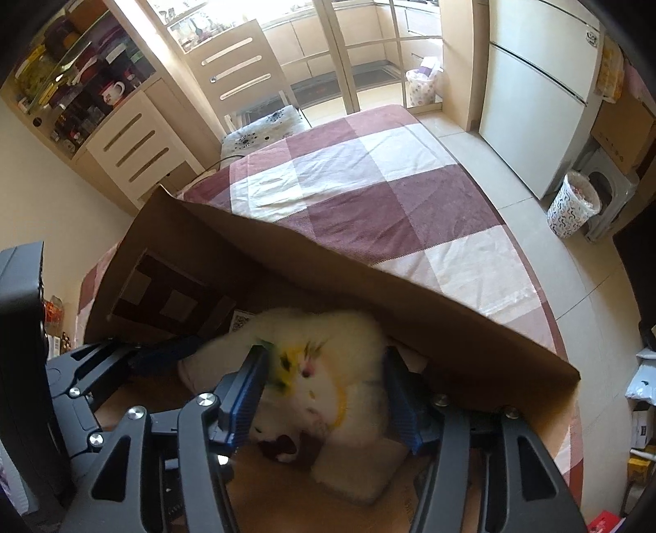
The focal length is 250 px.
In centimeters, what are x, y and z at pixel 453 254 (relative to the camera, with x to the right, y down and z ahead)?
(13.4, -2.9, 23.4)

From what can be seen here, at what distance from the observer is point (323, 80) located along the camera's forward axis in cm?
137.2

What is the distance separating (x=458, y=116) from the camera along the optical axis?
1169 millimetres

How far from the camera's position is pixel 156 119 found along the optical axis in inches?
26.25

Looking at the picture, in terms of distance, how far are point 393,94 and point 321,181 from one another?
5.518ft

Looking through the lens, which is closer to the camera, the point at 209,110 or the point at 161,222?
the point at 161,222

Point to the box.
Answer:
(286, 254)

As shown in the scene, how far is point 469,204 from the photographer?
24.6cm

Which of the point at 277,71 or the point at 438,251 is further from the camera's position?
the point at 277,71

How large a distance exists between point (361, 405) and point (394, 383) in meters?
0.026

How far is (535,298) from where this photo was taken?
192 millimetres

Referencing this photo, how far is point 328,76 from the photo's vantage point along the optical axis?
4.402 feet

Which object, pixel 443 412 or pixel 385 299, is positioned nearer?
pixel 443 412

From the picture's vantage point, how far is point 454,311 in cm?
7.1

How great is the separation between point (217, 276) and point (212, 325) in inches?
2.01

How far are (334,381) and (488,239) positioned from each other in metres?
0.228

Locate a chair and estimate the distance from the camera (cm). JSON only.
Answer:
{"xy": [245, 74], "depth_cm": 76.4}

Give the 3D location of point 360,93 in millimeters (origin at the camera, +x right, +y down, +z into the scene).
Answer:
(281, -1407, 1460)

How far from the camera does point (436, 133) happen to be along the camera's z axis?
123.2 centimetres
